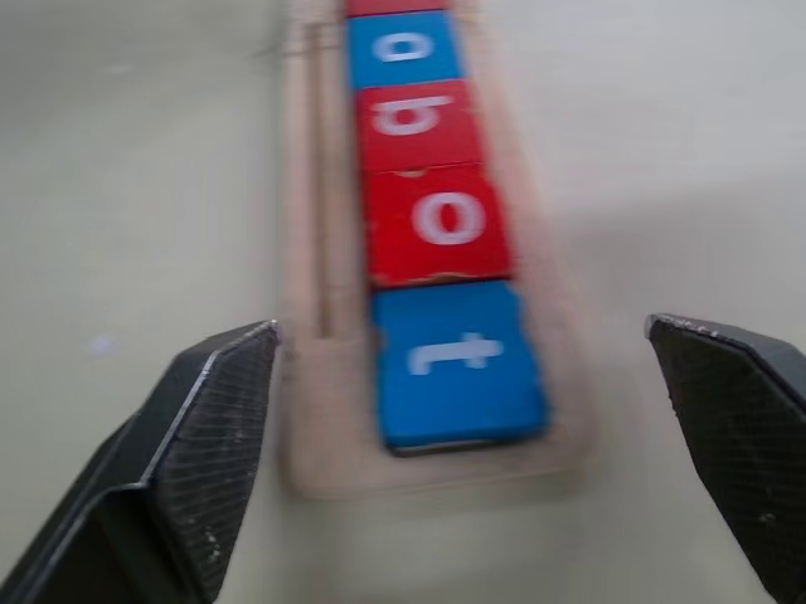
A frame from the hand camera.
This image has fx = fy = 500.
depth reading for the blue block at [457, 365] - 100 millimeters
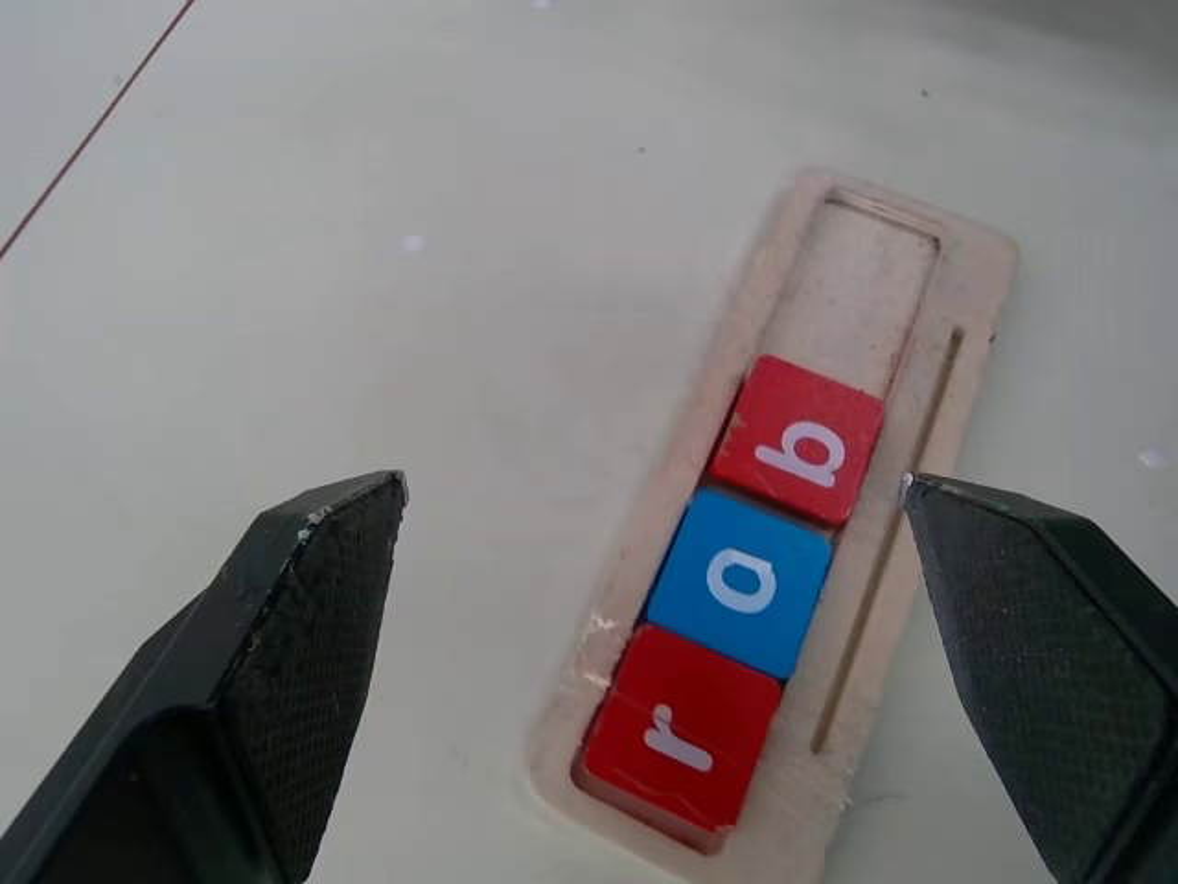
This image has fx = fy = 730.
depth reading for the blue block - 147 millimeters
